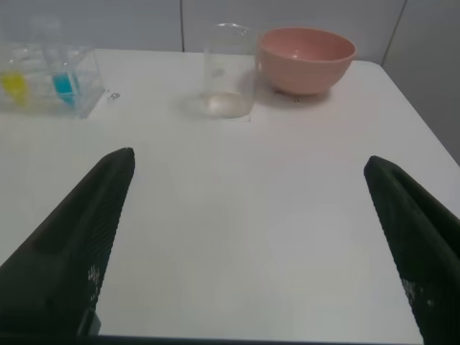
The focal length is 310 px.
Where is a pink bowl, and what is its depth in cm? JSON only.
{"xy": [322, 48], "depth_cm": 51.9}
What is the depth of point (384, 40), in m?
0.593
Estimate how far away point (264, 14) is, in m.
0.570
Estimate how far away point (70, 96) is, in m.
0.422
